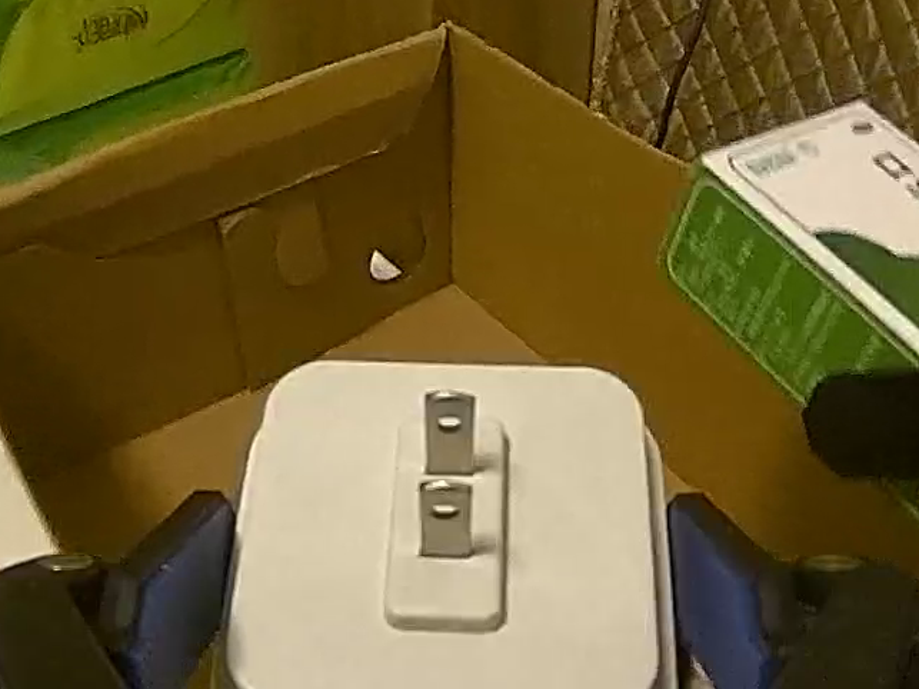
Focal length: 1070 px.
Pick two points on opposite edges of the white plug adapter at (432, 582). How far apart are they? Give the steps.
True size ≈ 5.6 cm
Opposite edges: (232, 578), (670, 587)
Size in the image = √((670 − 232)² + (587 − 578)²) = 438 px
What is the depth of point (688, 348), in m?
0.364
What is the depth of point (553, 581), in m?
0.129
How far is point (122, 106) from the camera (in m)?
0.461
